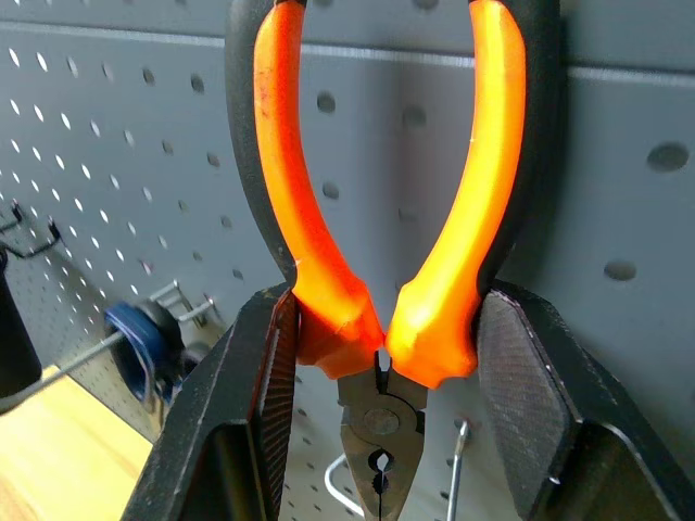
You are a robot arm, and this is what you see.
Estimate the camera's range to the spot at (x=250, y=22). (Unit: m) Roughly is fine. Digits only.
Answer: 0.07
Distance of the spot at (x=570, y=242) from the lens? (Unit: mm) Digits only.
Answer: 96
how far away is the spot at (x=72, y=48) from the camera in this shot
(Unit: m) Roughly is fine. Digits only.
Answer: 0.16
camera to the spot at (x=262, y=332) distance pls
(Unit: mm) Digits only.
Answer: 72
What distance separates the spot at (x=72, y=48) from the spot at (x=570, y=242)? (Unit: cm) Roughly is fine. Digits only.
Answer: 18
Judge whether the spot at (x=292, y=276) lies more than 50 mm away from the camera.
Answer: yes
